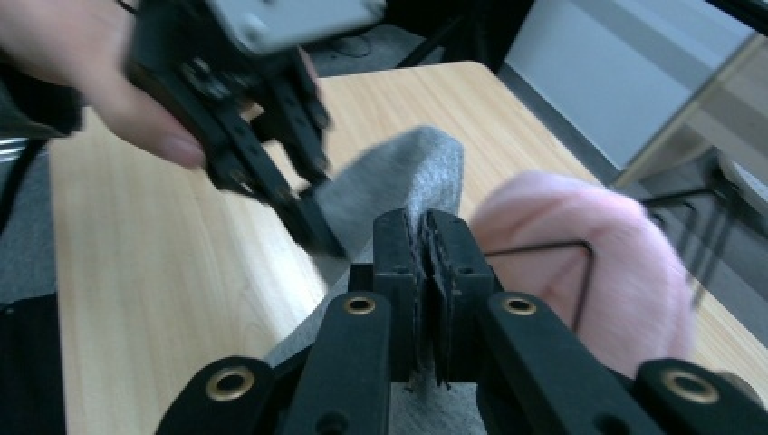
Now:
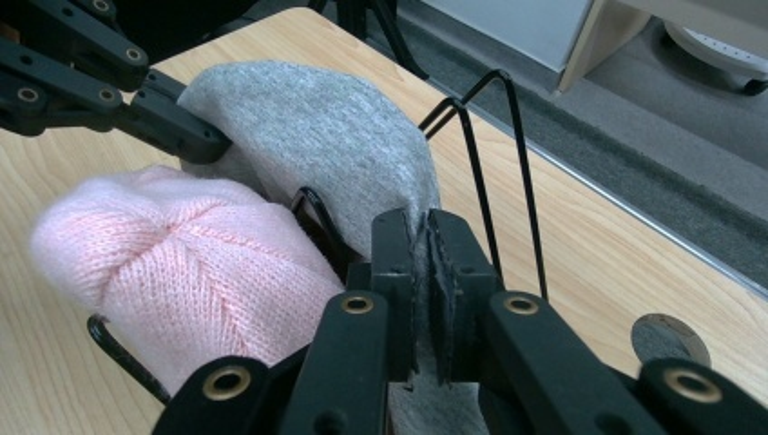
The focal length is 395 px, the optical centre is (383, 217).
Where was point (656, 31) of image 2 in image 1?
[710, 162]
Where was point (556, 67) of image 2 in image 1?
[619, 166]
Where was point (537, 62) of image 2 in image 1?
[602, 156]
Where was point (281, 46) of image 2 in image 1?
[464, 90]
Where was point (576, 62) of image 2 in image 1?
[638, 168]
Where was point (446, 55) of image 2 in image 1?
hidden
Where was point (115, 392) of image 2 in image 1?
hidden
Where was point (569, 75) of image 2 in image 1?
[628, 176]
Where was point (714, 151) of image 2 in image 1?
[739, 283]
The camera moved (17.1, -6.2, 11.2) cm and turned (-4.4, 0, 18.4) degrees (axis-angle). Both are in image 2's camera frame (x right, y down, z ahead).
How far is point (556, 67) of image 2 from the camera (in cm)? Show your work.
Match in image 1: (619, 166)
Lens distortion: small
With the camera's turn undone = (619, 166) rotated by (4.4, 0, -18.4) degrees = (590, 61)
Disparity in x = 590 - 556 = 34 px
Pixels from centre = 590 - 383 = 207 px
Depth = (focal length * move right - pixels from centre * move ahead) / disparity = (395 * 17.1 - 207 * 11.2) / 34 = (6754.5 - 2318.4) / 34 = 4436.1 / 34 = 130.5 cm
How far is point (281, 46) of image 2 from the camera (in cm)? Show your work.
Match in image 1: (464, 90)
Lens distortion: small
With the camera's turn undone = (464, 90) rotated by (4.4, 0, -18.4) degrees = (416, 36)
Disparity in x = 416 - 281 = 135 px
Pixels from centre = 416 - 383 = 33 px
Depth = (focal length * move right - pixels from centre * move ahead) / disparity = (395 * 17.1 - 33 * 11.2) / 135 = (6754.5 - 369.6) / 135 = 6384.9 / 135 = 47.3 cm
